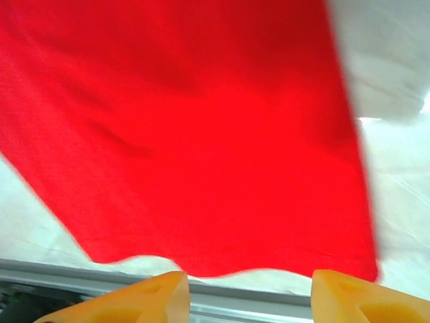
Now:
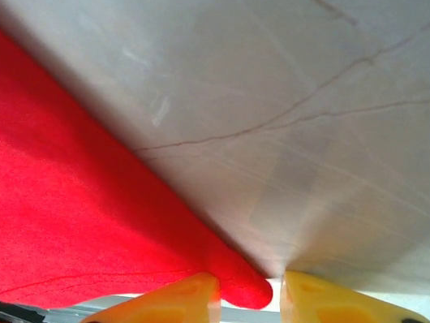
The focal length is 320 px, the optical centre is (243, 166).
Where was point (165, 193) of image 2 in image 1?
[359, 194]
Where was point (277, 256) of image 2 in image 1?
[395, 243]
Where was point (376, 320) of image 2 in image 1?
on the gripper
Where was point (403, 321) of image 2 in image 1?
on the gripper
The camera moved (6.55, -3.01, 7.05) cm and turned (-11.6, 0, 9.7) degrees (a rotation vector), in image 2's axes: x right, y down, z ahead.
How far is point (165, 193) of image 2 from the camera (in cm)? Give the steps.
Match in image 1: (359, 194)
Lens distortion: small
With the camera's turn undone = (359, 194) rotated by (11.6, 0, -9.7) degrees = (358, 109)
Shift in x = 358 - 165 = 193 px
Pixels from centre = 358 - 243 = 115 px
Depth = (focal length * move right - pixels from centre * move ahead) / shift = (320 * 6.55 - 115 * 7.05) / 193 = (2096 - 810.75) / 193 = 1285.25 / 193 = 6.7 cm
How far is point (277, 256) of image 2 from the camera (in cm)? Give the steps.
Match in image 1: (395, 243)
Lens distortion: small
With the camera's turn undone = (395, 243) rotated by (11.6, 0, -9.7) degrees = (397, 151)
Shift in x = 397 - 277 = 120 px
Pixels from centre = 397 - 243 = 154 px
Depth = (focal length * move right - pixels from centre * move ahead) / shift = (320 * 6.55 - 154 * 7.05) / 120 = (2096 - 1085.7) / 120 = 1010.3 / 120 = 8.4 cm
